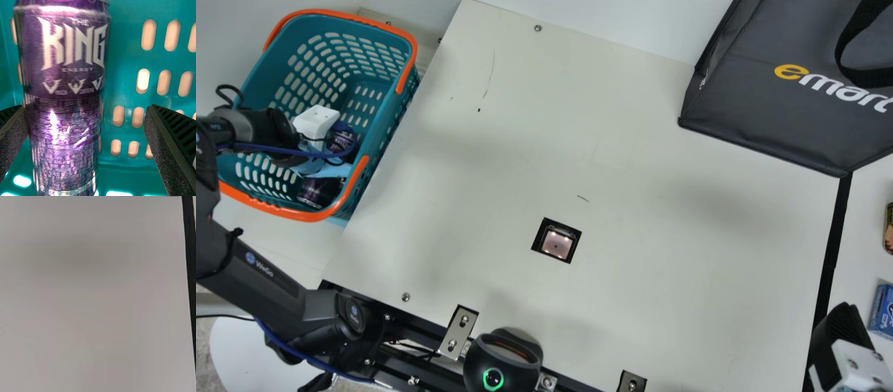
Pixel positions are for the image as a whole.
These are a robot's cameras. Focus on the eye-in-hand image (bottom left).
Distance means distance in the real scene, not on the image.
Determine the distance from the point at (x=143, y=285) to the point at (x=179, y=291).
About 52 mm, straight-line.

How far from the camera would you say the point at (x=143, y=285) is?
461 mm from the camera.

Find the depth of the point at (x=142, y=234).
I'd estimate 491 mm.

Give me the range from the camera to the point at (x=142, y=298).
I'd say 455 mm.

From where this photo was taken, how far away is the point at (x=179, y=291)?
The depth is 455 mm.

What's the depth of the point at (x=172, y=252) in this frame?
About 477 mm.

